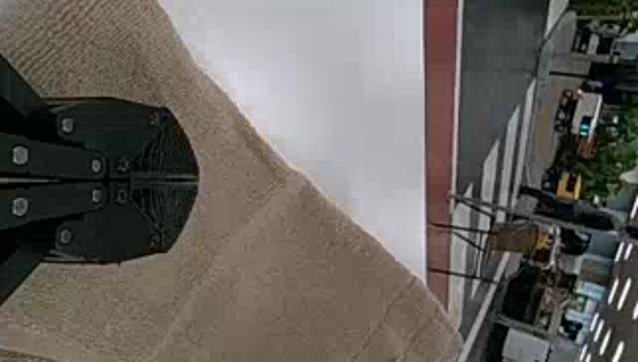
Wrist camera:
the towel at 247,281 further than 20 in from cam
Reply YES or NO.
NO
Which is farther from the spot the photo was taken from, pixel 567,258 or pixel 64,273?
pixel 567,258
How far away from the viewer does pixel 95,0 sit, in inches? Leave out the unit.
8.1
